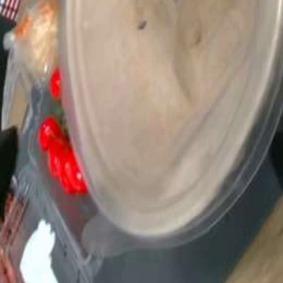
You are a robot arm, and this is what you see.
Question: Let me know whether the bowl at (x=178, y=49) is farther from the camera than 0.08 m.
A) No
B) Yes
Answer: B

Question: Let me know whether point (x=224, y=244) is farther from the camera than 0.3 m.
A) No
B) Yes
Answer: A

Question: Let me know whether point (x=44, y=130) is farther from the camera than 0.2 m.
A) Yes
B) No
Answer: A

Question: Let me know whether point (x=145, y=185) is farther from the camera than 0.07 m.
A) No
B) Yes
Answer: B

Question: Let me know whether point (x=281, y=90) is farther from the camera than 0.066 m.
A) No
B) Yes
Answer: B

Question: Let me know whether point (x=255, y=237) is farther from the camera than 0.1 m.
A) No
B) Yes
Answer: B

